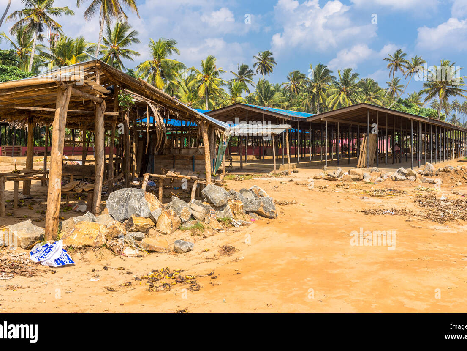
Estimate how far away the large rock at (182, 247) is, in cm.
633.2
